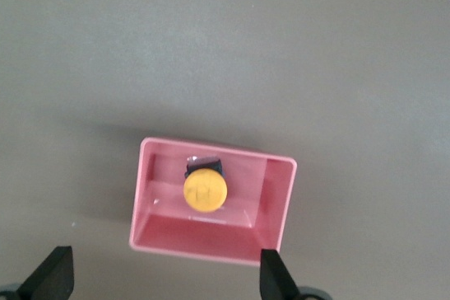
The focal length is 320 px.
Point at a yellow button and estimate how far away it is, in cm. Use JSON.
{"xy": [206, 186], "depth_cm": 27.9}
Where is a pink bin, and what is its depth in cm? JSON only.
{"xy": [231, 234], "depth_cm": 35.4}
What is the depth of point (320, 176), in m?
0.367
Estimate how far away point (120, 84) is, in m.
0.347
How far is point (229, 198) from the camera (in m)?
0.368
